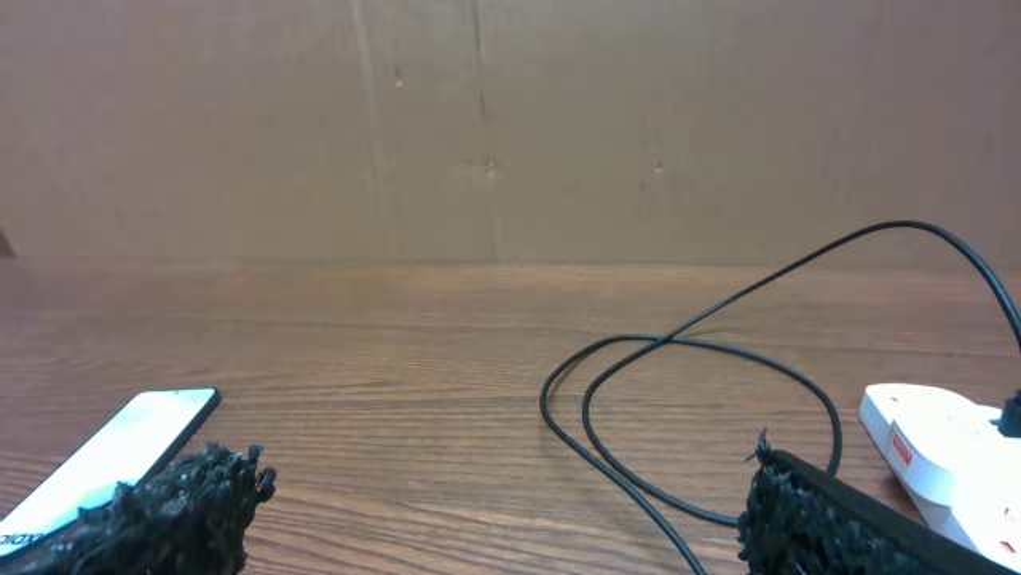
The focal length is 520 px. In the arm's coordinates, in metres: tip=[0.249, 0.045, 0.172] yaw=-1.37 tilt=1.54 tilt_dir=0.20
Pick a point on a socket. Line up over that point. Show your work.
Socket: at (942, 448)
Going straight down, the gripper lands: below the picture
Gap right in the picture ~ 0.215 m
Gap up in the picture ~ 0.132 m
Picture right, in the arm's axes = (cos(yaw), sin(yaw)) = (cos(-1.37), sin(-1.37)) = (0.199, -0.980)
Picture up, in the arm's axes = (-sin(yaw), cos(yaw)) = (0.980, 0.199)
Move = gap right * picture right + gap up * picture up = 0.215 * (0.199, -0.980) + 0.132 * (0.980, 0.199) = (0.172, -0.184) m
Goal = tip + move = (0.249, 0.045) + (0.172, -0.184) = (0.421, -0.139) m
Length of the move = sqrt(0.172**2 + (-0.184)**2) = 0.252 m
Lined up before the move (within 0.02 m)? 0.252 >= 0.02, so no
